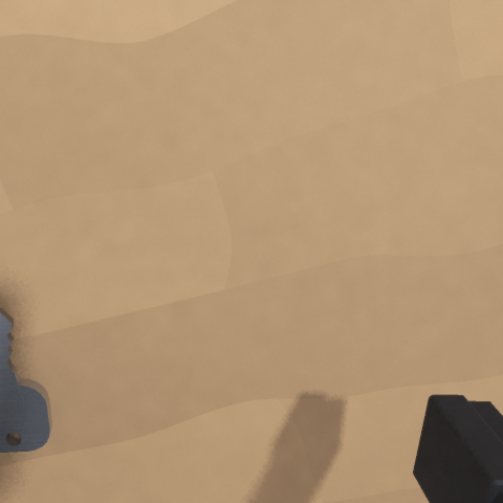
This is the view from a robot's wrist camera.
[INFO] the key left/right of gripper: left
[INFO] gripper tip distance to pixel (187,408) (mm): 49
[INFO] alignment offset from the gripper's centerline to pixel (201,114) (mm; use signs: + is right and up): 10, 49
